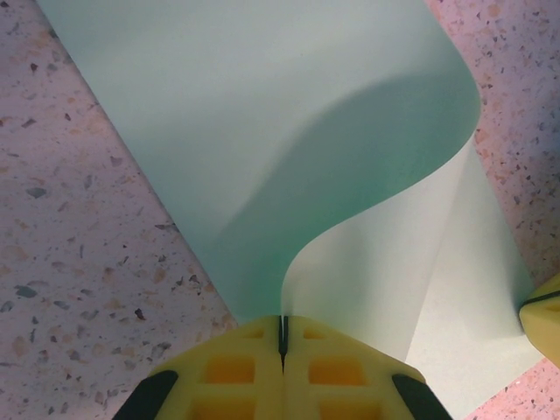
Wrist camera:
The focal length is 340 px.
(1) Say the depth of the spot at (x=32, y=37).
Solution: 3.3 in
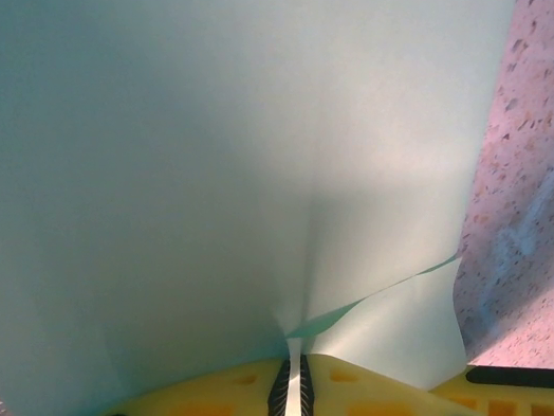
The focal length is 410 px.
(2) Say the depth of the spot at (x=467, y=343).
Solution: 5.8 in
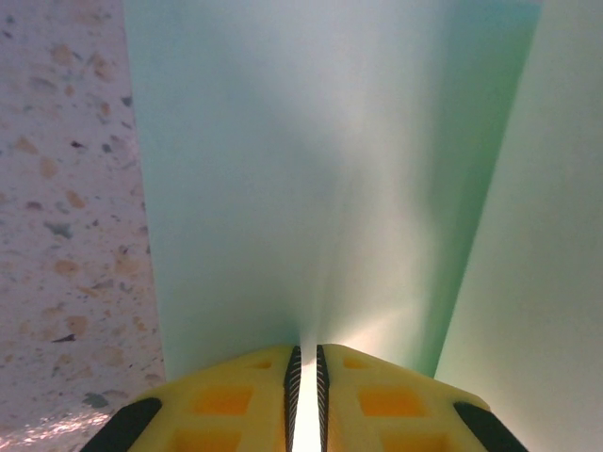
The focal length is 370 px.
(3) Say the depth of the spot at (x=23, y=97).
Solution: 1.9 in
